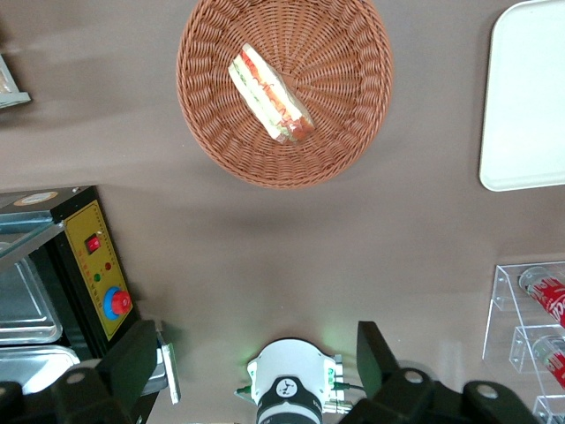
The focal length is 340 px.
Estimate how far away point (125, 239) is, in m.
0.638
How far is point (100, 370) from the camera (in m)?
0.113
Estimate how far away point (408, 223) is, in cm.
59.5
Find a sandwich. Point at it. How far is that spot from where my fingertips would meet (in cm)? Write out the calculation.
Where the fingertips would meet: pixel (259, 326), depth ≈ 16.3 cm
Sandwich: pixel (269, 93), depth ≈ 43.0 cm
Forward = object depth - fingertip depth = 43.0 - 16.3 = 26.7 cm
Right of the fingertips ≈ -0.7 cm
Down from the fingertips ≈ -20.8 cm
Total distance = √(forward² + right² + down²) = √(26.7² + (-0.7)² + (-20.8)²) = 33.9 cm
